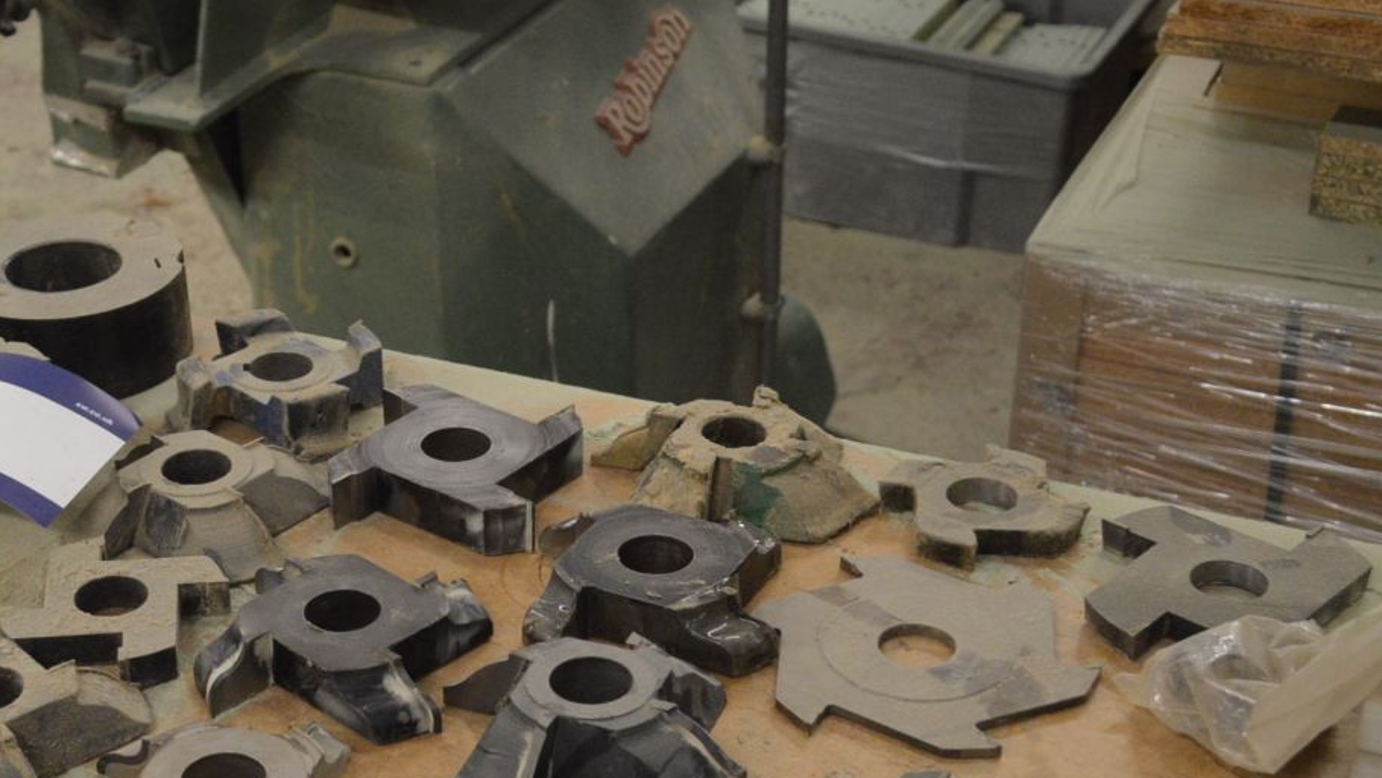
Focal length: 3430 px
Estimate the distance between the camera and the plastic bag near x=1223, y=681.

I'd say 143 cm.

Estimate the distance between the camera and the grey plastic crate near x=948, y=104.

I'd say 324 cm.

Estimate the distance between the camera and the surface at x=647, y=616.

I'd say 149 cm.

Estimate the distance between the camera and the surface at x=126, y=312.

I'd say 168 cm.

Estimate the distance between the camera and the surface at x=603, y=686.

I'd say 146 cm.

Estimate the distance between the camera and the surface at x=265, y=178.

I'd say 239 cm.

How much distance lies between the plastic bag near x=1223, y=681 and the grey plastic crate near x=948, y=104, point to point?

I'd say 189 cm.

